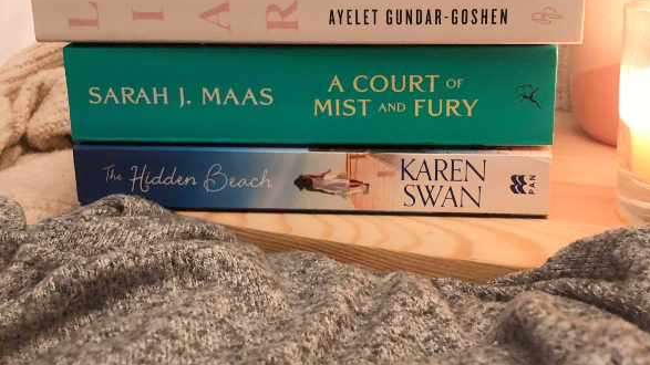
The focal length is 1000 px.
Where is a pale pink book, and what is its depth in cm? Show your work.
Position in the image: (315, 11)
Edges: (35, 11), (580, 11)
Span in pixels = 580 − 35 = 545 px
Real span ≈ 21.4 cm
Depth = focal length × real span ÷ span in pixels = 1000 × 21.4 ÷ 545 = 39.3 cm
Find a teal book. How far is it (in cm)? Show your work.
Position in the image: (313, 94)
Edges: (68, 91), (553, 97)
Span in pixels = √((553 − 68)² + (97 − 91)²) = 485 px
Real span ≈ 19.7 cm
Depth = focal length × real span ÷ span in pixels = 1000 × 19.7 ÷ 485 = 40.6 cm
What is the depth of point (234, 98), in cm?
41.1
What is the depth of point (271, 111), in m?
0.41
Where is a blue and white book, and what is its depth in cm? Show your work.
Position in the image: (320, 177)
Edges: (78, 174), (549, 180)
Span in pixels = √((549 − 78)² + (180 − 174)²) = 471 px
Real span ≈ 19.5 cm
Depth = focal length × real span ÷ span in pixels = 1000 × 19.5 ÷ 471 = 41.4 cm
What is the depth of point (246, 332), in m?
0.32
